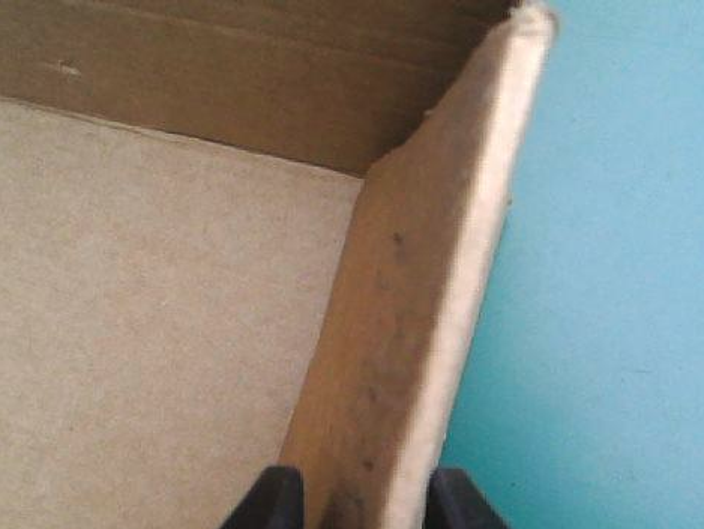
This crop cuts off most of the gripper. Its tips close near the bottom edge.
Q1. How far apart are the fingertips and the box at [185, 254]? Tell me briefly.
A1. The box at [185, 254] lies roughly 10.9 centimeters from the fingertips.

